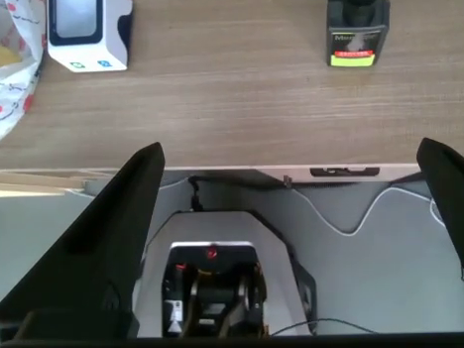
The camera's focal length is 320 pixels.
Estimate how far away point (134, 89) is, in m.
0.478
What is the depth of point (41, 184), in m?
1.095
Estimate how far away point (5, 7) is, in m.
0.531
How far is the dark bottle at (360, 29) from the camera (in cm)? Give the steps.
Actual size ≈ 6.1 cm
Edge pixels: (327, 29), (388, 29)
Apparent size = 388 − 327 = 61 px
Distance = focal length × actual size / apparent size = 320 × 6.1 / 61 = 32.0 cm
